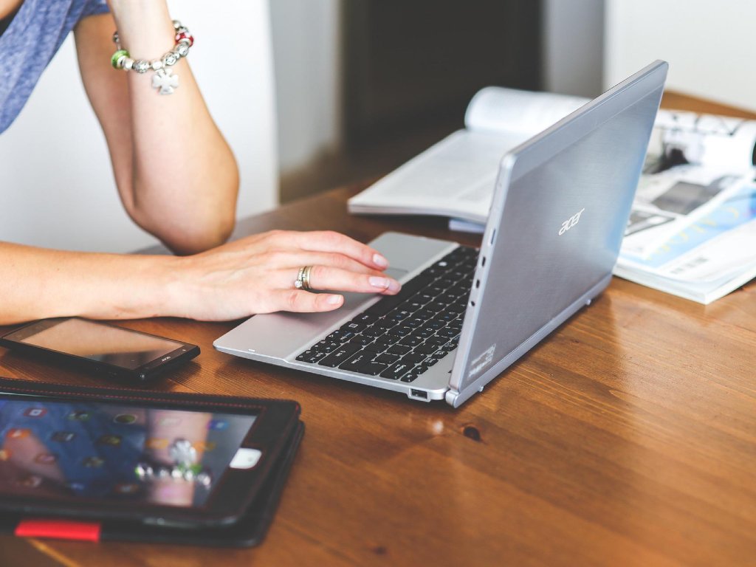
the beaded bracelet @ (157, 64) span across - 6.8 centimetres
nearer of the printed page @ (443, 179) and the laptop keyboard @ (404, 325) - The laptop keyboard
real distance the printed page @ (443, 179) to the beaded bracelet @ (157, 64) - 29.1 centimetres
